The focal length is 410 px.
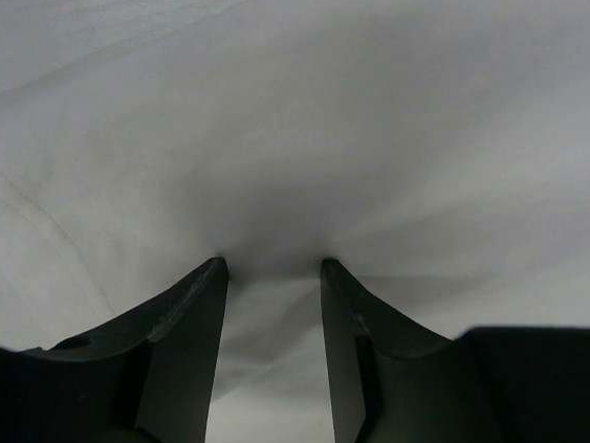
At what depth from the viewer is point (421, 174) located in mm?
134

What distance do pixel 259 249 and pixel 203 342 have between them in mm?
44

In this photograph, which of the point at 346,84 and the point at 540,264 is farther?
the point at 540,264

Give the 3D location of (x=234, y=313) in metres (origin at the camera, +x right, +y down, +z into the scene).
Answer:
(-0.024, 0.036, 0.159)

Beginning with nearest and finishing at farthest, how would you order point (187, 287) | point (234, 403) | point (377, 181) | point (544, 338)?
1. point (544, 338)
2. point (187, 287)
3. point (377, 181)
4. point (234, 403)

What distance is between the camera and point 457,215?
141mm

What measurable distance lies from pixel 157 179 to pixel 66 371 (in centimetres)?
9.6

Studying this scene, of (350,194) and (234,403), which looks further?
(234,403)

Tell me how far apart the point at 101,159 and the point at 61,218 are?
28 mm

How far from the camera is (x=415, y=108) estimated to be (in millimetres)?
125

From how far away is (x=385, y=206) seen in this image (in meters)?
0.14

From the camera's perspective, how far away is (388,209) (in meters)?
0.14

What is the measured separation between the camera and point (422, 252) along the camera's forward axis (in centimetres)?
14.8

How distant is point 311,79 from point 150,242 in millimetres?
79

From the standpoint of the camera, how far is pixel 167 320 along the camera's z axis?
0.286 ft

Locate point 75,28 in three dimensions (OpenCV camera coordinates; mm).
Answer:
(-62, -55, 114)

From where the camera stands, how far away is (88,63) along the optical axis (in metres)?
0.12

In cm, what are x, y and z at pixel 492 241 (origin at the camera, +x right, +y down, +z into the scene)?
(7.0, 0.7, 14.6)

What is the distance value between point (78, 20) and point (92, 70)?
1.4cm

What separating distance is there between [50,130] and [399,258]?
4.89 inches

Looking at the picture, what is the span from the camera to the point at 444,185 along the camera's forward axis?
136 millimetres

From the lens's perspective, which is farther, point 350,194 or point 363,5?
point 350,194

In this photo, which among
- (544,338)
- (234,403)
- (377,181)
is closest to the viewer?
(544,338)
